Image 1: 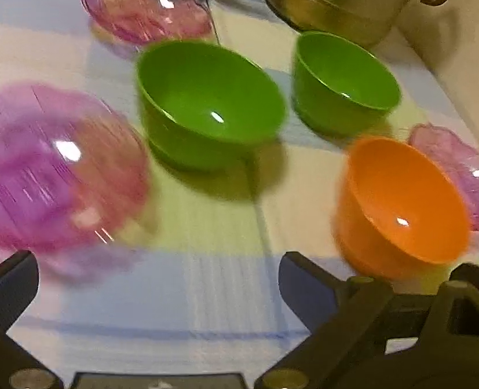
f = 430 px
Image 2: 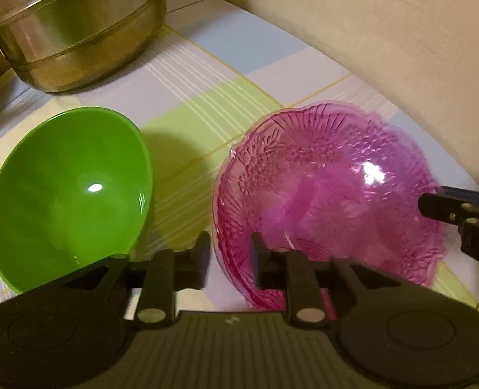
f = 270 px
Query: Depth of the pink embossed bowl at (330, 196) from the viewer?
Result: 22.6 cm
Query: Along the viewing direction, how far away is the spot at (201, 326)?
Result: 6.0 cm
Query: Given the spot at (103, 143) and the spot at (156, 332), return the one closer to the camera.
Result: The spot at (156, 332)
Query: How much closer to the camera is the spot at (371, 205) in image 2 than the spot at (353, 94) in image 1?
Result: 35.2 cm
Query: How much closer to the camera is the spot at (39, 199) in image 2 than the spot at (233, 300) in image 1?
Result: 16.0 cm
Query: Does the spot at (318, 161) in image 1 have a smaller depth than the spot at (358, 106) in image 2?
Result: No
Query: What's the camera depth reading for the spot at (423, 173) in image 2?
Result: 18.9 cm
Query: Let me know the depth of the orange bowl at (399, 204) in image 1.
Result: 45.4 cm
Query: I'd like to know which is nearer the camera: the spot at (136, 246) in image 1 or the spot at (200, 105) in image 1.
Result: The spot at (136, 246) in image 1
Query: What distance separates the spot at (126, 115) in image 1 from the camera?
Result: 43.9 cm
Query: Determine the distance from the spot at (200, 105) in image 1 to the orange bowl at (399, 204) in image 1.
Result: 24.4 cm
